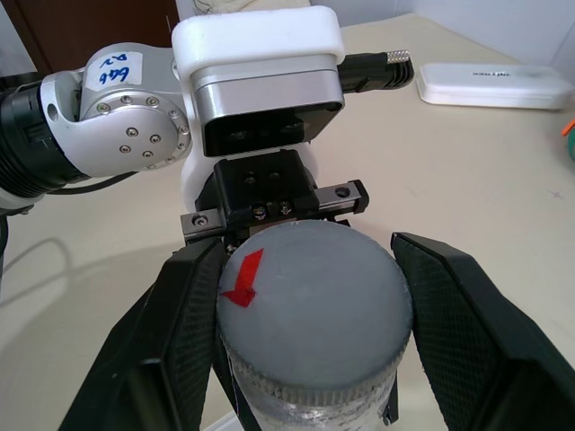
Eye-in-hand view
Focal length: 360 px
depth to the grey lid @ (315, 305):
0.08 meters
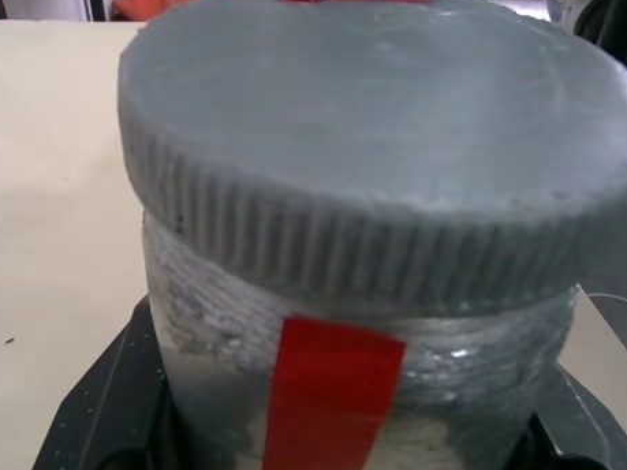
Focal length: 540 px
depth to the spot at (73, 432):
0.06 meters
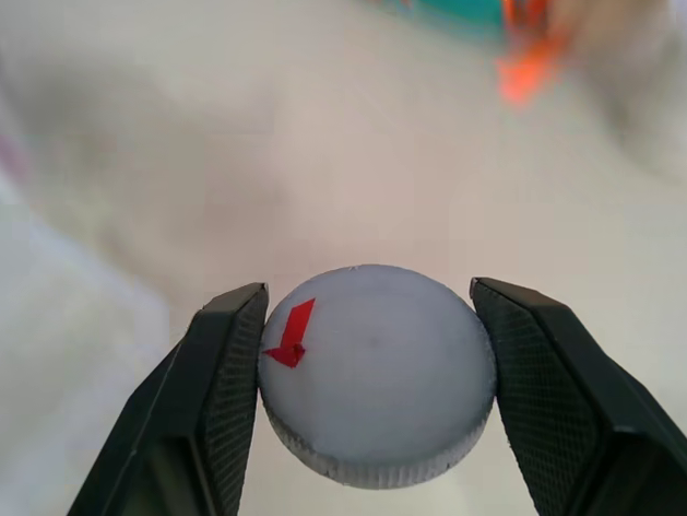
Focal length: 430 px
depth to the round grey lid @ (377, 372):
0.08 meters
